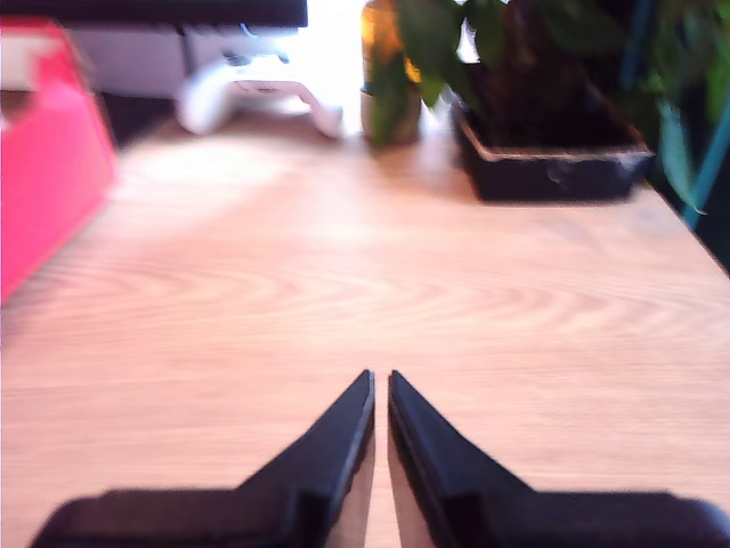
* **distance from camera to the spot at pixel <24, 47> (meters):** 0.33
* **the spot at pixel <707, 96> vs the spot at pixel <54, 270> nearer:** spot at pixel <54, 270>
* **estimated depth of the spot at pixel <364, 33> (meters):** 0.43
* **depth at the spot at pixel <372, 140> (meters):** 0.47
